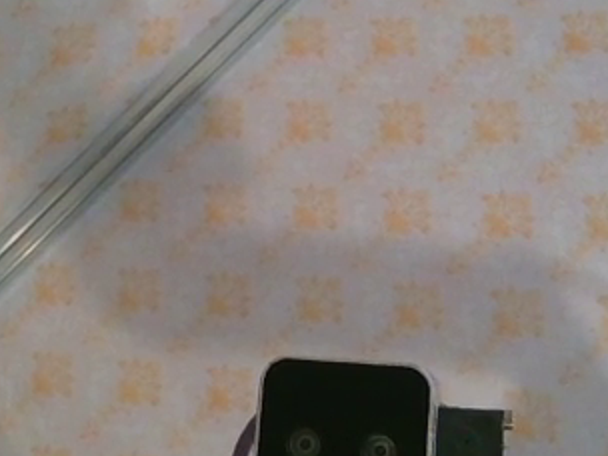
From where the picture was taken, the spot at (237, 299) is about seventy-eight centimetres away.
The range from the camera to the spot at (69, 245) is eighty-four centimetres.
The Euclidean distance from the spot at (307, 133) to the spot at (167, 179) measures sixteen centimetres.
